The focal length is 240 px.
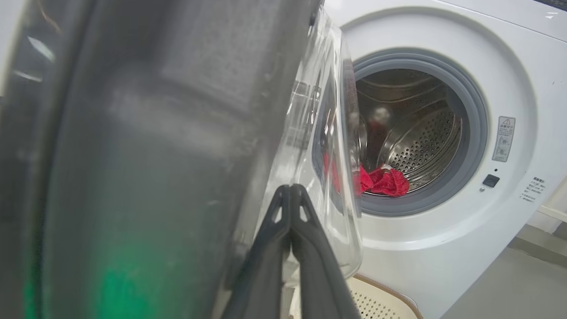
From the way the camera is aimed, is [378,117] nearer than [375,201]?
No

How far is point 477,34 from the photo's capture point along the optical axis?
1.197ft

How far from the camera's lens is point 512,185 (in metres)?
0.41

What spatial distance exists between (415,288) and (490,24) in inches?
21.67

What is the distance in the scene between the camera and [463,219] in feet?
1.51

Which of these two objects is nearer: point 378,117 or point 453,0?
point 453,0

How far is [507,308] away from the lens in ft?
2.47

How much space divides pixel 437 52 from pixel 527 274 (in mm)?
1240

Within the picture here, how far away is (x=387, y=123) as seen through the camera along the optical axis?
0.77 m

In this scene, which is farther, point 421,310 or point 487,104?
point 421,310

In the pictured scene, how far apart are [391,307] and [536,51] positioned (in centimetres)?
58.3

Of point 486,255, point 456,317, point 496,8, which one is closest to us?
point 496,8

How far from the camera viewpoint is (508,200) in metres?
0.41

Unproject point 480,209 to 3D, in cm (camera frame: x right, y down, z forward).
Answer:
(39.6, 10.0, 44.5)

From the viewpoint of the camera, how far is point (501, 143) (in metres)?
0.40

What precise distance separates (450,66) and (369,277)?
487mm

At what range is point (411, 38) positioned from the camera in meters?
0.40

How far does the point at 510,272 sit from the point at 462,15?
1190 millimetres

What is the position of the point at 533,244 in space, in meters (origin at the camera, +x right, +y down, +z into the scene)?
(1.304, 0.442, 1.106)

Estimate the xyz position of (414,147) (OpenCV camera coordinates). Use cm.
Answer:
(44.0, -3.9, 77.1)

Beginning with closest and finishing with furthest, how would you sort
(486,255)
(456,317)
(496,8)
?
(496,8) < (486,255) < (456,317)

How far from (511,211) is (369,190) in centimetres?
27.7

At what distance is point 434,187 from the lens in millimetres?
477
